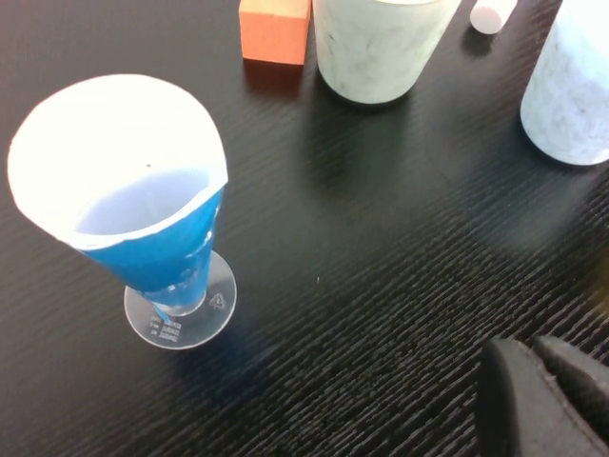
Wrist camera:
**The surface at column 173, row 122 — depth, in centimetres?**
17.1 centimetres

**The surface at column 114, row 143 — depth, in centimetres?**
17.5 centimetres

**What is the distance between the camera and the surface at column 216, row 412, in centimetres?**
24.9 centimetres

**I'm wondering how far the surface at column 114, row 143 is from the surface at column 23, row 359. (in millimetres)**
134 millimetres

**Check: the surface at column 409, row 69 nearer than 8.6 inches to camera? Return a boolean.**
False

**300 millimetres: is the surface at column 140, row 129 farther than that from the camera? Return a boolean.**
False

